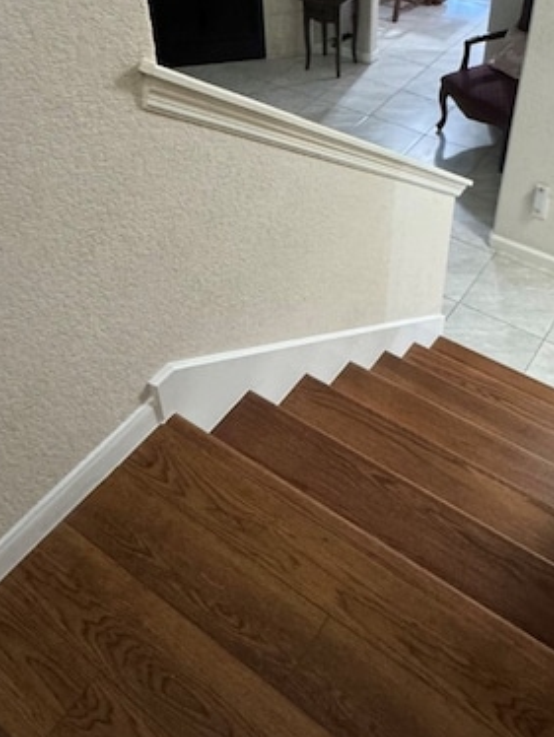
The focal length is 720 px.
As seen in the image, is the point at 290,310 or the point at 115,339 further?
the point at 290,310

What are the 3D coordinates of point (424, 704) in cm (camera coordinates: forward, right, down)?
(142, 27, 57)

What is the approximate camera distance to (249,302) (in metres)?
1.84

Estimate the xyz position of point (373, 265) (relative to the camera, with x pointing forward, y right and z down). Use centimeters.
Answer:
(238, 33, -37)

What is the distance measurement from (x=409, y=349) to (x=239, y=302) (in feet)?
4.42

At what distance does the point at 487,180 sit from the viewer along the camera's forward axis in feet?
13.7

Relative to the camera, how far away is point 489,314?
3465 mm

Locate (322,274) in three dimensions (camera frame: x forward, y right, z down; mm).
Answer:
(2080, 136, -290)

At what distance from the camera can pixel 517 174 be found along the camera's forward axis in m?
3.35

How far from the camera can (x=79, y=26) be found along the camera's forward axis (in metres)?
1.02

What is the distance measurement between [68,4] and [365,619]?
4.08 ft

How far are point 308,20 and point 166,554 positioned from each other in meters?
4.53

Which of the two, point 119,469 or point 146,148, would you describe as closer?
point 146,148

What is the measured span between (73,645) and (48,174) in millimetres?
897

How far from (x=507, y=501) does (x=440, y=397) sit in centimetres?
63

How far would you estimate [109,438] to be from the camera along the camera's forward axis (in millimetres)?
1659

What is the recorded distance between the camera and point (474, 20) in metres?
5.70

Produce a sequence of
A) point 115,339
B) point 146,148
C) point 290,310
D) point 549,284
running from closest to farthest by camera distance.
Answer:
point 146,148, point 115,339, point 290,310, point 549,284

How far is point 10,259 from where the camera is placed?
1.18 metres

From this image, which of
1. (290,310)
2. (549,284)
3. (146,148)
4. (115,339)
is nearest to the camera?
(146,148)

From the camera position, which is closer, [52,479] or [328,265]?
[52,479]

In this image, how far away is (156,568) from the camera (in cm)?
160

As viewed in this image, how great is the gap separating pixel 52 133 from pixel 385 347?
193cm
